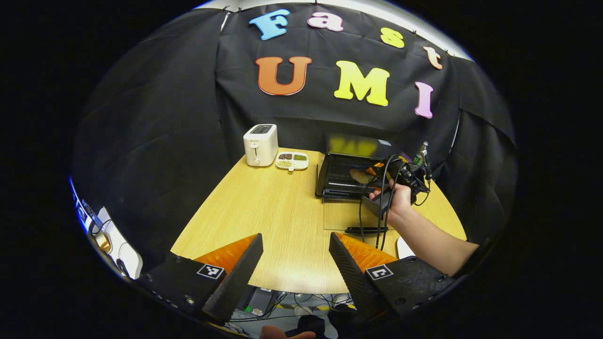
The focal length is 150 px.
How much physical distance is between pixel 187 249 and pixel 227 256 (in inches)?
12.69

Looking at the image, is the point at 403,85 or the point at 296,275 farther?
the point at 403,85

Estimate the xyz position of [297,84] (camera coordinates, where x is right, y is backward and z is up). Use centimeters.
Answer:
(-1.3, -66.8, 53.5)

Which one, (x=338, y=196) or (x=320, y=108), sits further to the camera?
(x=320, y=108)

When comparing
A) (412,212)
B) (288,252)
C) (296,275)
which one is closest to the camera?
(412,212)

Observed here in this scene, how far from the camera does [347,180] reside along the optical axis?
478 mm

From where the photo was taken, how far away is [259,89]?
0.67m

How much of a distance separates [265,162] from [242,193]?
0.20 meters

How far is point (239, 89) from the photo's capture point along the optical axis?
634 millimetres

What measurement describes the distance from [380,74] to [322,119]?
48.1 centimetres

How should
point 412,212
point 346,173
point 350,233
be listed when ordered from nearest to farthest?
point 412,212
point 350,233
point 346,173

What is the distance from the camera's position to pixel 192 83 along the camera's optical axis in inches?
16.83

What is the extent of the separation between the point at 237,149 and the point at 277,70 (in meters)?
0.58

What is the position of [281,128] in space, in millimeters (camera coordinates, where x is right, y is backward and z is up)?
(-109, -806, 289)

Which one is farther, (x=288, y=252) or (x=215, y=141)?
(x=215, y=141)

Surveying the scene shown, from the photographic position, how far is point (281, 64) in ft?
1.93

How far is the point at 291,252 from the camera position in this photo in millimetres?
314

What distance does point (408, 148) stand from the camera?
0.79 meters

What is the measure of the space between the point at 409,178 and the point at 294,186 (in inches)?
14.84

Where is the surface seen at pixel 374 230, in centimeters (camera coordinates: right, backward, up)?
(21.1, -36.5, -18.6)

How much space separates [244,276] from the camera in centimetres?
8.3

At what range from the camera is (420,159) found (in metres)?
0.61

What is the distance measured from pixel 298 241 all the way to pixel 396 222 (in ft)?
0.78
